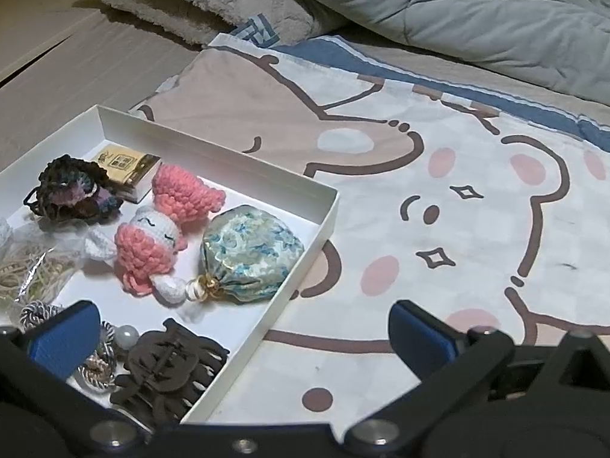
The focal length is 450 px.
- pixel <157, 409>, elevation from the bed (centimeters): 4
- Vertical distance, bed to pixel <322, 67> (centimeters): 2
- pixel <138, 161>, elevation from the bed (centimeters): 3
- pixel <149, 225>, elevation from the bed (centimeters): 5
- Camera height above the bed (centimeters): 31
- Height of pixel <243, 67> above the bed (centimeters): 2
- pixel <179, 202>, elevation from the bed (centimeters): 5
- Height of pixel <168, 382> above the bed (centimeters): 5
